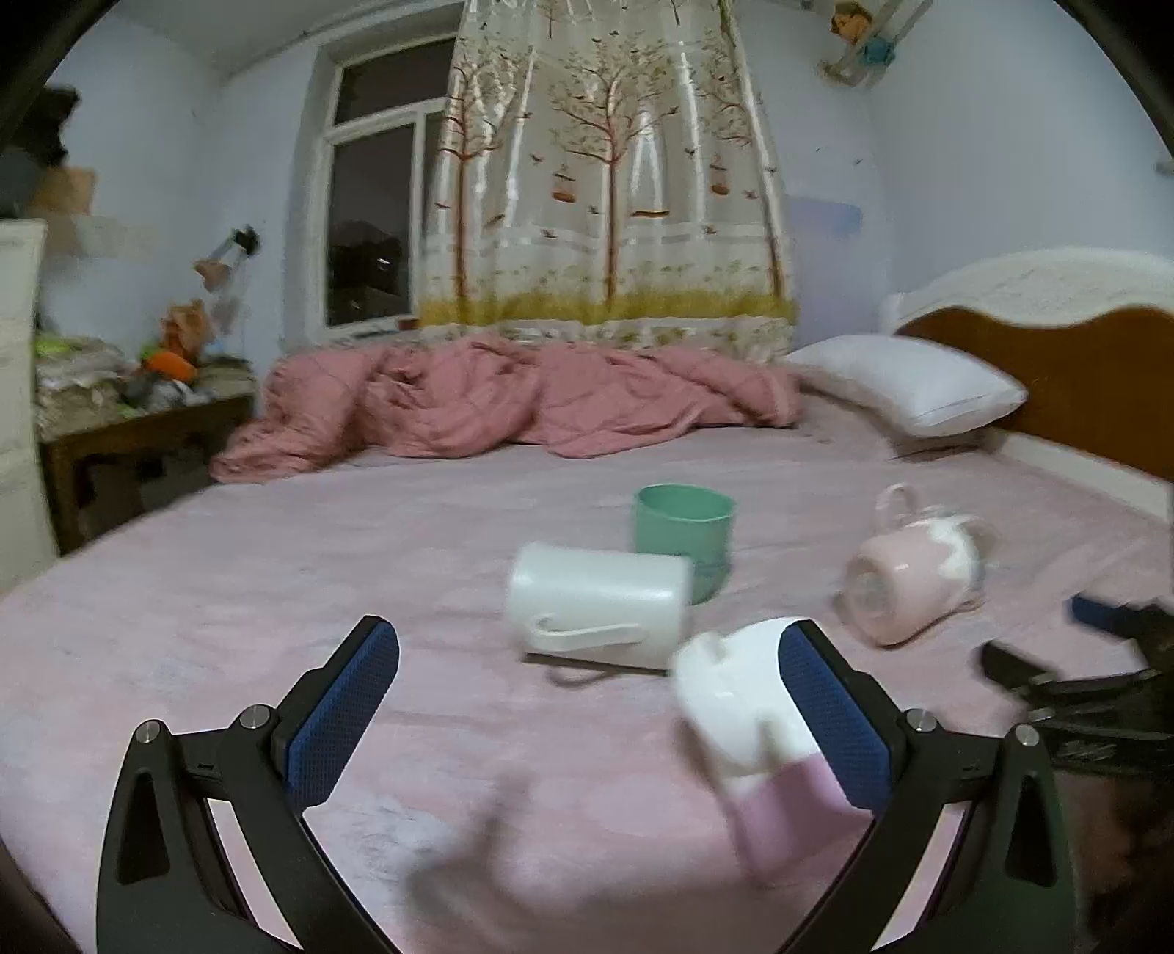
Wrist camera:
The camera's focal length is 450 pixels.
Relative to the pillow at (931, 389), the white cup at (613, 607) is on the left in the image.
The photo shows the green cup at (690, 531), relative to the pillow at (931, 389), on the left.
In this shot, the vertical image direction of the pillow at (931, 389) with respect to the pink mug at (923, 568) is up.
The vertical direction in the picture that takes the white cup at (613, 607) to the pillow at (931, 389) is up.
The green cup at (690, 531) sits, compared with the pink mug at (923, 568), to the left in the photo.
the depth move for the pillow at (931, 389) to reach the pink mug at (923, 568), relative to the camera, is closer
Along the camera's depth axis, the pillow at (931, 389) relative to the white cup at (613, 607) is farther.
